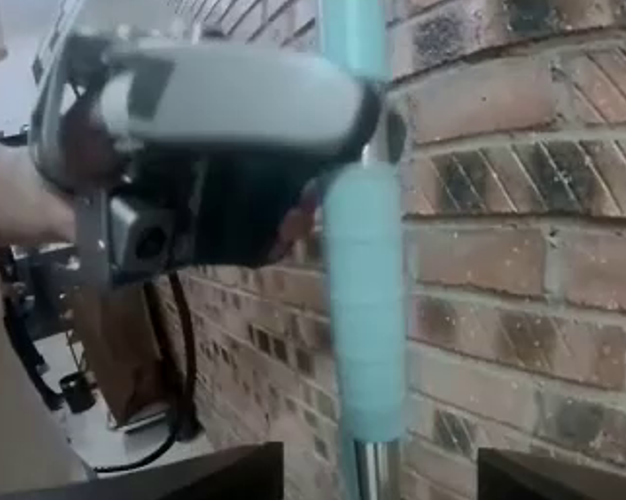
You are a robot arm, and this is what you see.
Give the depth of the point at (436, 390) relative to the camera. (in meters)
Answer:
About 0.250 m.
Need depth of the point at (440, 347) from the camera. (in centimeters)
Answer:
About 24.3 cm.
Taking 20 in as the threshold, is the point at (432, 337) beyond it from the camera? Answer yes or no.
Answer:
No.
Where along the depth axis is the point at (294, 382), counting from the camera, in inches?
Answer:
About 19.2 in.
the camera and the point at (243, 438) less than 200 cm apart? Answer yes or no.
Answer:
Yes.
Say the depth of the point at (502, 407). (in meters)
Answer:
About 0.193 m.
